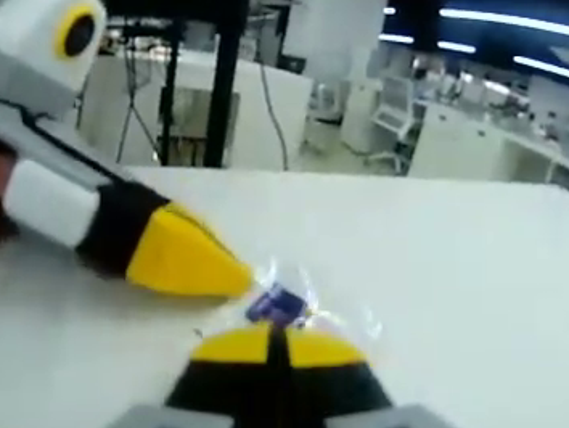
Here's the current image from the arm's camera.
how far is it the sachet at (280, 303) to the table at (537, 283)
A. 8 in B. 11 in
A. 8 in
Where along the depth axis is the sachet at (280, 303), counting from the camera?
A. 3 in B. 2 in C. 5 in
C. 5 in
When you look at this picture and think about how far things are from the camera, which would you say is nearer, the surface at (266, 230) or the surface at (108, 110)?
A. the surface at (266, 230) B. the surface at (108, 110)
A. the surface at (266, 230)
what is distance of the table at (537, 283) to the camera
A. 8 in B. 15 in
A. 8 in
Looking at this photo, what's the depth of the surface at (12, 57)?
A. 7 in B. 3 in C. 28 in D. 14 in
B. 3 in
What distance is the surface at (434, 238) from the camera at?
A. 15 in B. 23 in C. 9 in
C. 9 in
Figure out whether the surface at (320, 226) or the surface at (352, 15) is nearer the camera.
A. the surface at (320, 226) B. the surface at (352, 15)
A. the surface at (320, 226)
